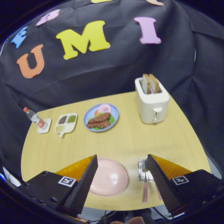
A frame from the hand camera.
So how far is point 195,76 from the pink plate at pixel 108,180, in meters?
approximately 1.083 metres
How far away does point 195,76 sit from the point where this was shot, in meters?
approximately 0.625 metres
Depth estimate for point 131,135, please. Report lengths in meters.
approximately 0.442 metres
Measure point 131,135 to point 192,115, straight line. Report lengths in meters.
approximately 0.857 metres
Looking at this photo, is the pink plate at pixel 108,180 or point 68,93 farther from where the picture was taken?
point 68,93
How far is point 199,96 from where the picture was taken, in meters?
approximately 0.659 metres
